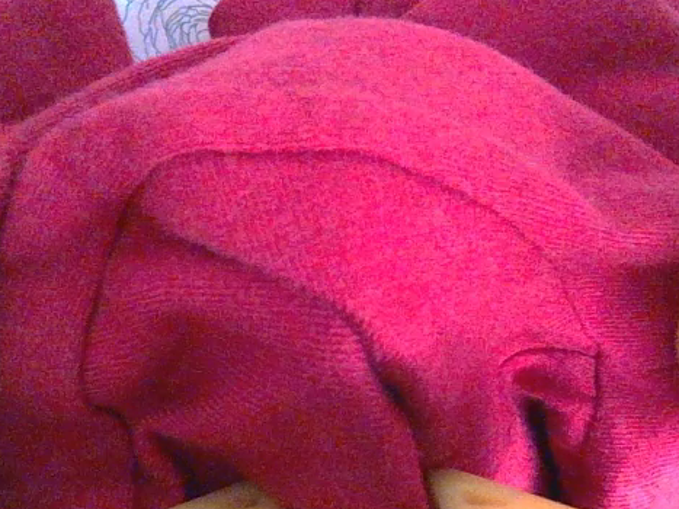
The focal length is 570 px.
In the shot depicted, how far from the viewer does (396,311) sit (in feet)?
0.232

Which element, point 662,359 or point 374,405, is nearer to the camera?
point 374,405

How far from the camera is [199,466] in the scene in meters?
0.083

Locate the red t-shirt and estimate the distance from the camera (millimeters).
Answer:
(362,272), 69 millimeters

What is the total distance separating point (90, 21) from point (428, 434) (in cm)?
10.5

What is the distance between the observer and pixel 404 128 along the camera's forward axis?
0.240 ft

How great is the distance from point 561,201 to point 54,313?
0.235ft

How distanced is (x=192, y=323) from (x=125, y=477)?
2.9 cm

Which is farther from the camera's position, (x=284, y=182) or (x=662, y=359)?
(x=662, y=359)

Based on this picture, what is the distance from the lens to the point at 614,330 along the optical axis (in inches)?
3.42

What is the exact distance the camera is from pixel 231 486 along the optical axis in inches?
3.19

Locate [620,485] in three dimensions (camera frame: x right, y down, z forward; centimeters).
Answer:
(4.5, 3.7, 8.8)

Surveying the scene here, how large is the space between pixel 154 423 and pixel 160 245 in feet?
0.084

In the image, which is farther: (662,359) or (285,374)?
(662,359)

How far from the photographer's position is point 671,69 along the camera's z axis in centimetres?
13.3

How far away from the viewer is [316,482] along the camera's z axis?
0.071m

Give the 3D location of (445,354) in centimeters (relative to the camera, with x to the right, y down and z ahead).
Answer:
(1.4, 1.3, 7.5)

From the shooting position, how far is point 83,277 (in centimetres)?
7.5
